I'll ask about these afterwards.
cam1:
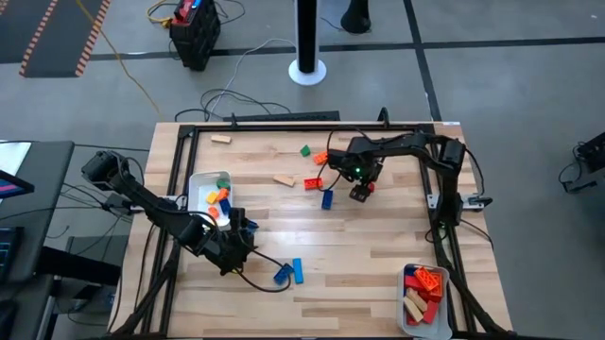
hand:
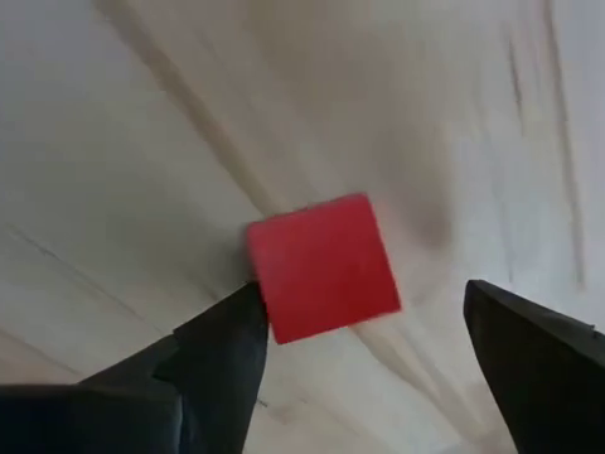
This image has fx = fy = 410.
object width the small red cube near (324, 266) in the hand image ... 1.2 in
